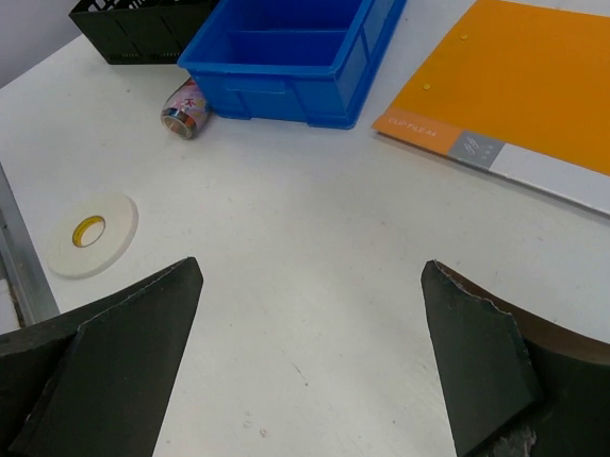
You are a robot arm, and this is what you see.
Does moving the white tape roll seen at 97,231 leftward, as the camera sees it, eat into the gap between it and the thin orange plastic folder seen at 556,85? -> no
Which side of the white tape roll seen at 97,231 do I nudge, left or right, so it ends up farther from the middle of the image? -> right
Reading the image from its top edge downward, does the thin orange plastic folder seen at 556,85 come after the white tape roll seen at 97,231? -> no
